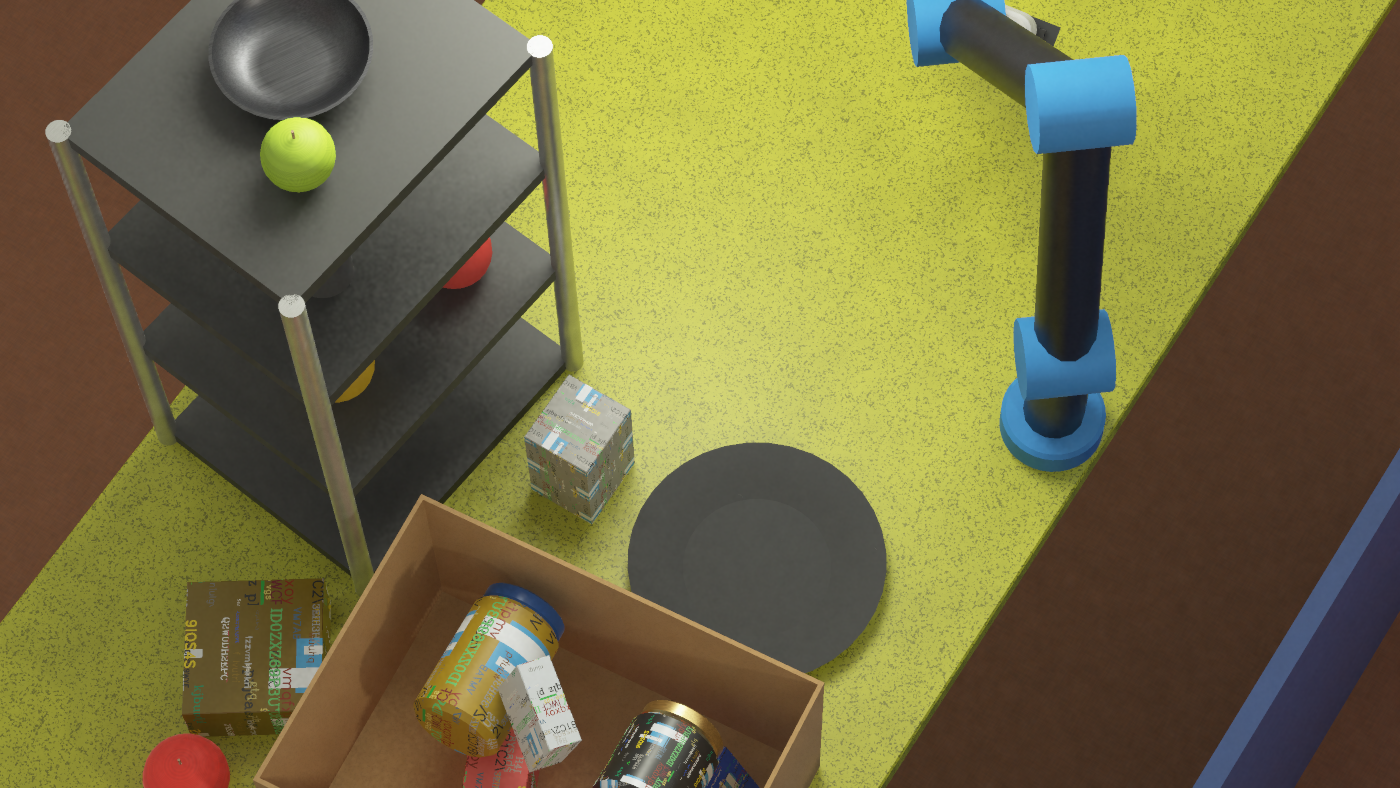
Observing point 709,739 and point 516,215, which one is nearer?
point 709,739

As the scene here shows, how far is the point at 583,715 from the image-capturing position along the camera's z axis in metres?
3.230

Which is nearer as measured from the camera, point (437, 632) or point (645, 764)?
point (645, 764)

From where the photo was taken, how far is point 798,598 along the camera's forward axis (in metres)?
3.277

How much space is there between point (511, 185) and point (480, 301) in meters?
0.198

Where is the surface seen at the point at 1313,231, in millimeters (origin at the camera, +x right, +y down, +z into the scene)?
(796, -211, 4497)

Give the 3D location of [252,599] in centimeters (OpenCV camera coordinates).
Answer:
(-41.6, 19.1, 322.1)

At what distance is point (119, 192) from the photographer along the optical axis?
454.4cm

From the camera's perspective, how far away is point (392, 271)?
9.787 feet

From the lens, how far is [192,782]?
3138mm

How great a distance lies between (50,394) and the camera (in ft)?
14.500

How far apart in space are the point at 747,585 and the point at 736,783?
0.224 meters

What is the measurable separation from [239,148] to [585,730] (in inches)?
27.87

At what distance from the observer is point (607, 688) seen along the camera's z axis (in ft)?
10.635

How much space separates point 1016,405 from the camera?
3326 mm

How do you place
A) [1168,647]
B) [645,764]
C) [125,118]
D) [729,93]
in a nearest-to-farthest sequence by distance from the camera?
[125,118] < [645,764] < [729,93] < [1168,647]

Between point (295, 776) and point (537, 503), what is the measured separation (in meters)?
0.395

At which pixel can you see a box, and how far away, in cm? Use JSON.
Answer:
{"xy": [539, 713], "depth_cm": 298.4}
